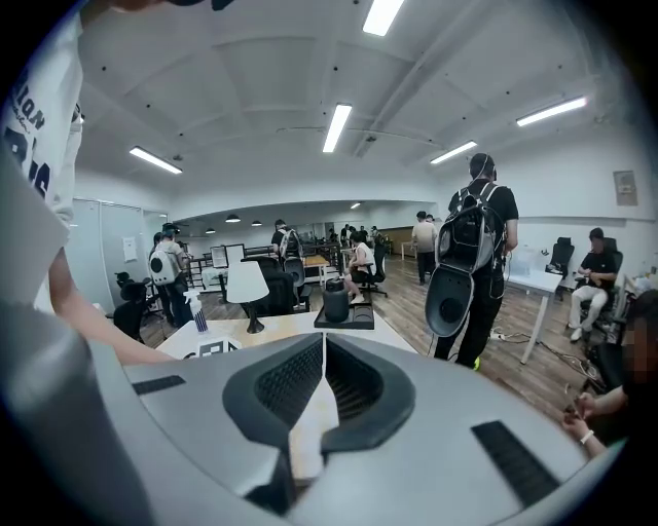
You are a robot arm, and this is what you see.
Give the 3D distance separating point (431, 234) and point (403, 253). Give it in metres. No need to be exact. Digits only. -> 3.1
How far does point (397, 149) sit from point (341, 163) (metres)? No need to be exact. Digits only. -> 1.6
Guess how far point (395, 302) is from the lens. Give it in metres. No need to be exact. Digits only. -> 2.6
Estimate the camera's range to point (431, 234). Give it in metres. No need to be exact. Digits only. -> 3.0
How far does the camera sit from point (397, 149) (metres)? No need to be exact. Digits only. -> 3.4
